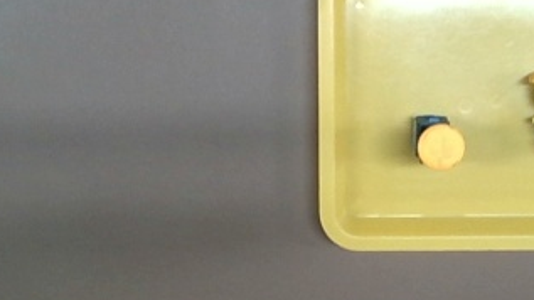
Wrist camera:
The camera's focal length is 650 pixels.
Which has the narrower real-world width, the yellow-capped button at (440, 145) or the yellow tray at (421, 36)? The yellow-capped button
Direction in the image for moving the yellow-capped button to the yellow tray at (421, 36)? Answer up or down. Up
